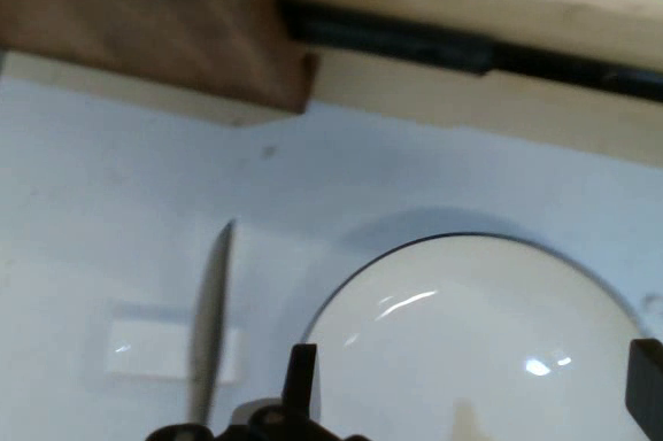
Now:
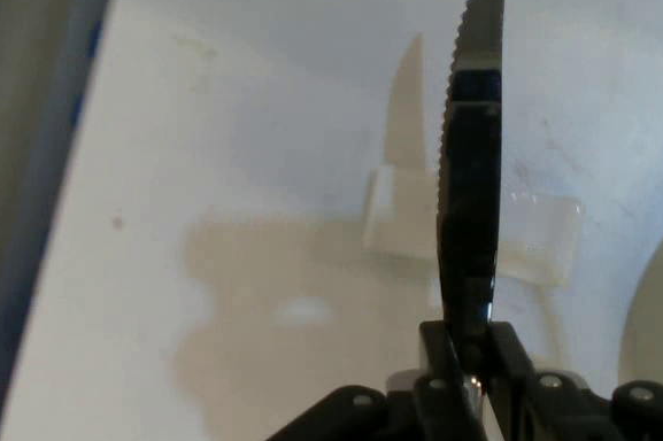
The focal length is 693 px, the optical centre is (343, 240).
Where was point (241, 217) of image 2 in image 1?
[22, 370]
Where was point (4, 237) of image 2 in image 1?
out of view
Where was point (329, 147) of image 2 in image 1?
[80, 314]
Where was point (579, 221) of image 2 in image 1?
[235, 343]
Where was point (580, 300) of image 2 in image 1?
[248, 398]
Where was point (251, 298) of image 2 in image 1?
[28, 427]
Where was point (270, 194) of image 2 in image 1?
[41, 351]
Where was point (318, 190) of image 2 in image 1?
[74, 344]
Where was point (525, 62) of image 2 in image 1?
[202, 247]
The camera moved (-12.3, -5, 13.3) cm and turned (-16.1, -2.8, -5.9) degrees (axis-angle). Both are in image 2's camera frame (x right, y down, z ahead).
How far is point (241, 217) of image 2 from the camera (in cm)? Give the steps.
Match in image 1: (22, 370)
Lens distortion: small
With the camera's turn undone = (22, 370) rotated by (16.1, 2.8, 5.9) degrees = (63, 142)
Disparity in x = 63 - 241 = -178 px
Pixels from centre = 63 - 343 = -280 px
Depth = (focal length · move right - pixels from centre · move ahead) / disparity = (693 · (-12.3) - (-280) · 13.3) / (-178) = (-8523.9 - (-3724)) / (-178) = -4799.9 / (-178) = 27.0 cm
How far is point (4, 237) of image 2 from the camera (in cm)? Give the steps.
Match in image 1: out of view, so can't triangulate
Estimated depth ≈ 55.0 cm
